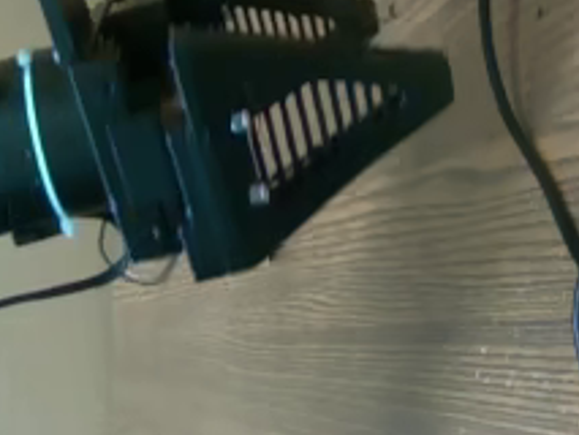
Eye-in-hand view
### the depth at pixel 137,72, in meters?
about 0.260 m

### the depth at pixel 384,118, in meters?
about 0.248 m

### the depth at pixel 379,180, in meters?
about 0.457 m

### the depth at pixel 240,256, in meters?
about 0.241 m

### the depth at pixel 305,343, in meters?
about 0.528 m

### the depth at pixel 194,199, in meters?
about 0.236 m

